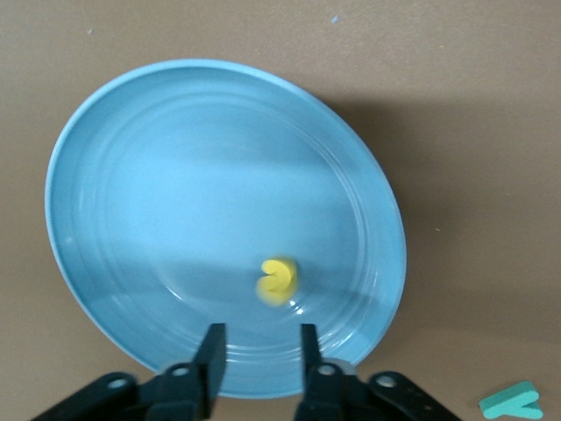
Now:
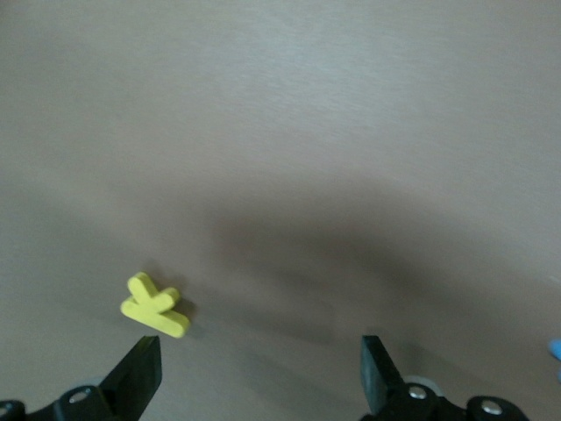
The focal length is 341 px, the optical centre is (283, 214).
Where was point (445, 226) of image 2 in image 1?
out of view
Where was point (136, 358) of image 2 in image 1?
on the gripper
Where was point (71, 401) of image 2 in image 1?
on the gripper
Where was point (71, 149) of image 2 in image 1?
[491, 391]
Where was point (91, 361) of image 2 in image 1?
out of view
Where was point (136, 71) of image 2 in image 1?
[547, 337]
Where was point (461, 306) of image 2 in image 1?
out of view
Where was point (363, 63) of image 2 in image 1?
out of view
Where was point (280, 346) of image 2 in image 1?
out of view
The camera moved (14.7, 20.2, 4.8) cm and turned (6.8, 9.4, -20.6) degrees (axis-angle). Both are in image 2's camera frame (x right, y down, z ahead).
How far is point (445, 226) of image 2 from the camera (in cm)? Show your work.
Same point in image 1: out of view, so can't triangulate
Estimated depth: about 15.1 cm
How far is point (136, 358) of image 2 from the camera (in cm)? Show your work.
Same point in image 1: it moves with the camera, so can't triangulate
Estimated depth: about 12.7 cm
